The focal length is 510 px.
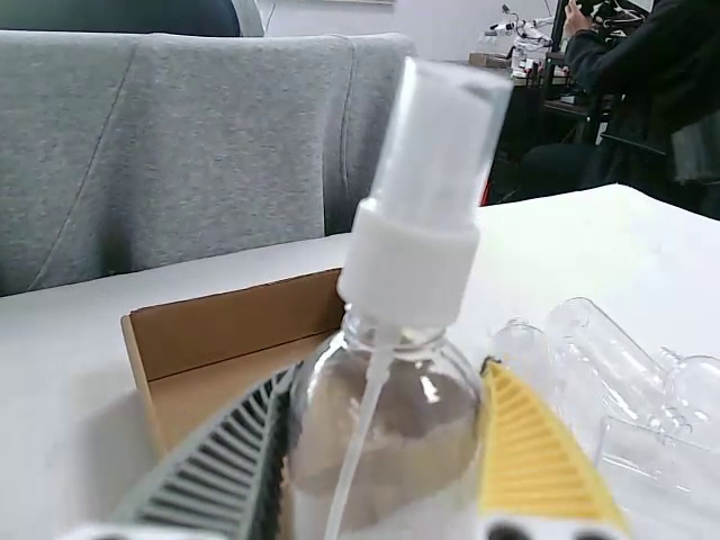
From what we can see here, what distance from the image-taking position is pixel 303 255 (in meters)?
0.491

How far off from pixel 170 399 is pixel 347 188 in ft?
1.060

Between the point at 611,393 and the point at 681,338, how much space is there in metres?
0.093

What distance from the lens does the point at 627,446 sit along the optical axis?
0.280 m

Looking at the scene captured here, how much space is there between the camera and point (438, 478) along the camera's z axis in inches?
3.86

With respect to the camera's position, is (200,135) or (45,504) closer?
(45,504)

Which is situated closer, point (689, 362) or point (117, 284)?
point (689, 362)

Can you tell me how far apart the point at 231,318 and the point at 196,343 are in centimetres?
2.7

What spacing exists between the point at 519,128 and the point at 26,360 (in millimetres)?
1944

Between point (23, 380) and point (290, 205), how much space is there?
26.9cm

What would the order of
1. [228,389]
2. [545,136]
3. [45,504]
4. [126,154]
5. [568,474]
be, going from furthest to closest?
[545,136] → [126,154] → [228,389] → [45,504] → [568,474]

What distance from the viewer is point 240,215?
1.616 ft

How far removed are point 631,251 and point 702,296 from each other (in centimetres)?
8.4

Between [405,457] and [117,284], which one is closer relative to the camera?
[405,457]

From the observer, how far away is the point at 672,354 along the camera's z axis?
0.349 meters

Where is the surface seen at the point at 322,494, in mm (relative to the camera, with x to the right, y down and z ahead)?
(-8, 44, 101)

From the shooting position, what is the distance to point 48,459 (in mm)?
274

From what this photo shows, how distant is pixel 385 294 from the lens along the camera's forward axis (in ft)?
0.293

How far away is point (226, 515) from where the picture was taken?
0.259 ft

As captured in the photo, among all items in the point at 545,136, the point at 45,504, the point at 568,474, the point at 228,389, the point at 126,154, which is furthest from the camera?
the point at 545,136

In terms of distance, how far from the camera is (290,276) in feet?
1.493

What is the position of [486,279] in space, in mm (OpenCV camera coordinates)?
(109, 7, 442)

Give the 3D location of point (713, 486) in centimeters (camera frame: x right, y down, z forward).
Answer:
(17.9, 10.9, 25.6)
